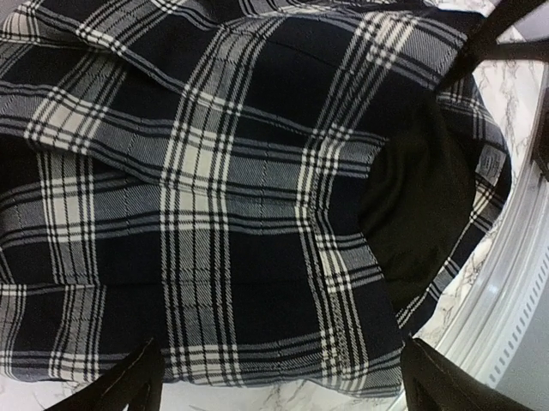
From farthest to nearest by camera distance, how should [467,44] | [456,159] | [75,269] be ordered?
[456,159] → [75,269] → [467,44]

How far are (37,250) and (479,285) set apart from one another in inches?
14.17

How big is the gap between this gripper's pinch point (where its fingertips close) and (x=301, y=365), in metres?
0.052

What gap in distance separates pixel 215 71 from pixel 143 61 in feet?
0.146

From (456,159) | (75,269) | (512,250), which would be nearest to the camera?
(75,269)

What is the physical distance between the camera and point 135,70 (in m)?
0.148

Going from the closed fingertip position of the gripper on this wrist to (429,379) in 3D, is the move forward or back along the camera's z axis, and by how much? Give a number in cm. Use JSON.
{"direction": "back", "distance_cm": 2.2}

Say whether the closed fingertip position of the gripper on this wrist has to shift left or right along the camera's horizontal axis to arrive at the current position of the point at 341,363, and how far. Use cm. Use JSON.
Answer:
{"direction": "right", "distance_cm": 3.2}

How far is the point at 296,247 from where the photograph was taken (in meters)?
0.168

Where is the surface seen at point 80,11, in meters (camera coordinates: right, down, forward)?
(-0.125, -0.125, 0.121)

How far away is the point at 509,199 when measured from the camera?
0.815 ft

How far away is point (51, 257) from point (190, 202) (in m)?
0.101

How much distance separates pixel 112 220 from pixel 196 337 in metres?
0.080

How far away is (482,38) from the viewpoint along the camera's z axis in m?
0.106

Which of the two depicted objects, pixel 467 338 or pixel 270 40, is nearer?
pixel 270 40

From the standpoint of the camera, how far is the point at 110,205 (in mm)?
146

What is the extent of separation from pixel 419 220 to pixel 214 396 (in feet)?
0.654

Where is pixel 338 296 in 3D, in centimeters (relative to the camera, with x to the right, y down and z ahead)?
(3.3, 4.8, 15.5)

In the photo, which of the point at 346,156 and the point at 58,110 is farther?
the point at 346,156

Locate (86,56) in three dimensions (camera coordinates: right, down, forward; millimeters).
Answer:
(-128, -102, 142)

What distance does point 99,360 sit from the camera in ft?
0.410

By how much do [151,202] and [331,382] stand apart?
0.142 m

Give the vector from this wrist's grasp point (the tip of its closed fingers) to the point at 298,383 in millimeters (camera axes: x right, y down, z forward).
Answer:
(13, 73, 94)

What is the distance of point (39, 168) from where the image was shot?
0.132m

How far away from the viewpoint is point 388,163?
0.194 metres

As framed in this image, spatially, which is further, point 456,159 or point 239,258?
point 456,159

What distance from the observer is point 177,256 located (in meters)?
0.148
